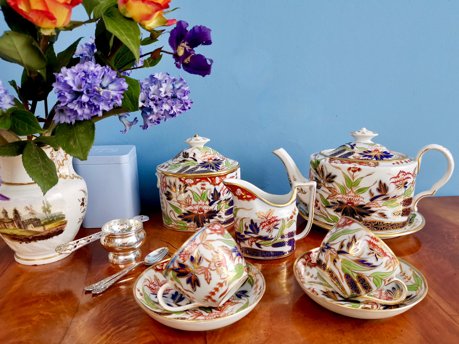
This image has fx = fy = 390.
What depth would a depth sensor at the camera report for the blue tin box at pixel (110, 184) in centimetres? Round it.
About 60 centimetres.
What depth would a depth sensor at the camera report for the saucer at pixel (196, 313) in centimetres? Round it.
About 40 centimetres.
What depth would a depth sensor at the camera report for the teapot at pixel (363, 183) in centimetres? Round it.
About 54 centimetres.
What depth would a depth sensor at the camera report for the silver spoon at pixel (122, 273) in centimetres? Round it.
About 48 centimetres.
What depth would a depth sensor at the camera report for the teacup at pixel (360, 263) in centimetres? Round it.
About 40 centimetres.
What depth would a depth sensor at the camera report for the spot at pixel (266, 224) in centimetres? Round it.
About 50 centimetres.
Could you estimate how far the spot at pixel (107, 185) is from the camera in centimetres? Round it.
About 60 centimetres.
